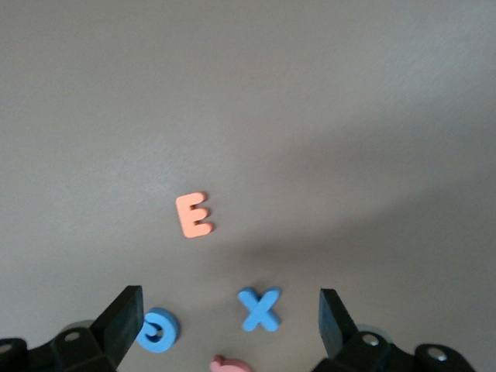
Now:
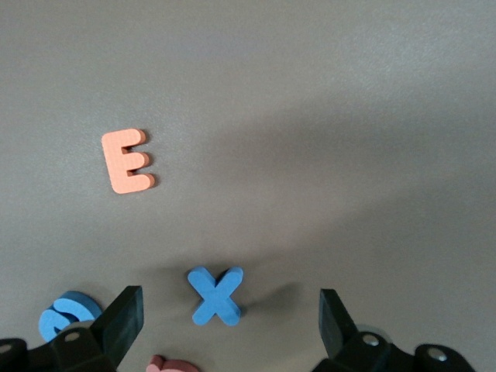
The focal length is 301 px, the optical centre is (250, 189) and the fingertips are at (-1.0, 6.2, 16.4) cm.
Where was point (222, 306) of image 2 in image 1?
[264, 317]
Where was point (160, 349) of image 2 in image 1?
[220, 351]
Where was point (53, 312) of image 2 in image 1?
[145, 323]
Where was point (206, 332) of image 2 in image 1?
[253, 336]
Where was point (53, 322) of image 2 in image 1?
[144, 330]
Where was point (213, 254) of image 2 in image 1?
[257, 277]
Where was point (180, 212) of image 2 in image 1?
[231, 248]
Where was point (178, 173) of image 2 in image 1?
[229, 220]
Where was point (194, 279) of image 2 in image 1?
[242, 297]
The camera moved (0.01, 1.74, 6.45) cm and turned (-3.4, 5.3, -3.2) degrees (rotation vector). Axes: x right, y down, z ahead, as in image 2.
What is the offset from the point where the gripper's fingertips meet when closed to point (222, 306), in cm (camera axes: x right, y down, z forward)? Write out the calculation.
Match in image 1: (264, 317)
Lens distortion: small, but the point shifts too little to triangulate reliably
Depth by eye ≈ 16.4 cm
Right of the camera = (x - centre x) · depth / focal length = (222 - 250) · 16.4 / 301 = -1.5 cm
Down from the camera = (y - centre y) · depth / focal length = (306 - 189) · 16.4 / 301 = 6.4 cm
Offset = (right, down, depth) - fingertips = (-1.5, 6.4, 16.4) - (-1.0, 6.2, 16.4) = (-0.5, 0.2, 0.0) cm
Between the fingers? yes
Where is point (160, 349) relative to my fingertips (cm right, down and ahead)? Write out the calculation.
Match in image 1: (220, 351)
Lens distortion: small
Corrected for the turn = (220, 351) rotated by (3.4, -5.3, 3.2) degrees = (184, 328)
Shift in x = 184 - 160 = 24 px
Pixels from centre = 184 - 250 = -66 px
Depth = (focal length · move right - pixels from centre · move ahead) / shift = (301 · 0.01 - (-66) · 6.45) / 24 = (3.01 - (-425.7)) / 24 = 428.71 / 24 = 17.9 cm
Right of the camera = (x - centre x) · depth / focal length = (160 - 250) · 17.9 / 301 = -5.4 cm
Down from the camera = (y - centre y) · depth / focal length = (349 - 189) · 17.9 / 301 = 9.5 cm
Offset = (right, down, depth) - fingertips = (-5.4, 9.5, 17.9) - (-1.0, 6.2, 16.4) = (-4.4, 3.3, 1.5) cm
Between the fingers? no
